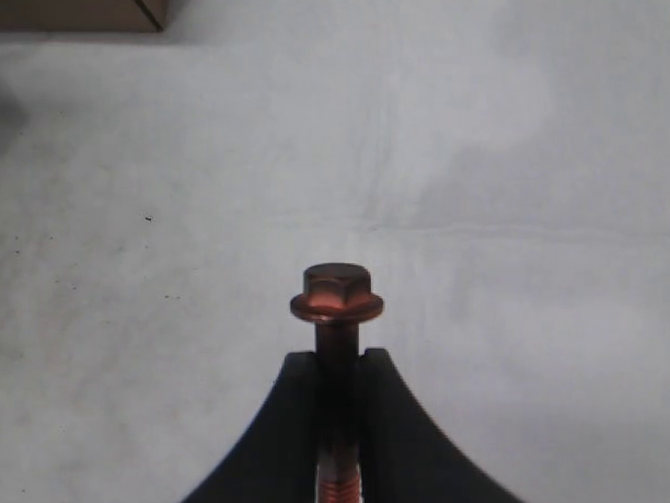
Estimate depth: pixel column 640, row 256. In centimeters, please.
Approximately 25.2cm.

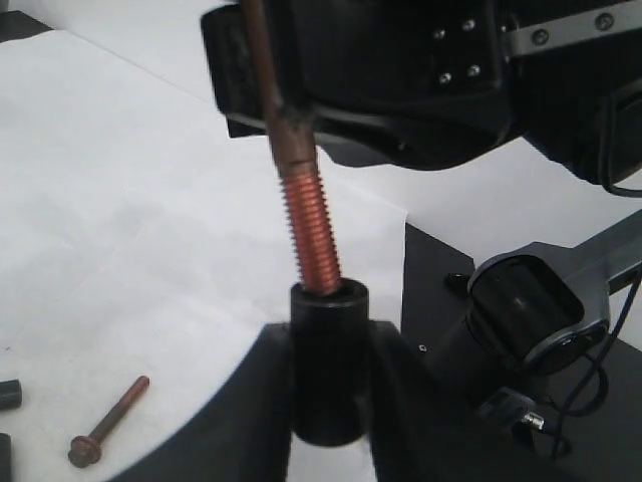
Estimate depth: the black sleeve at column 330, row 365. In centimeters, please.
Approximately 10.2cm.

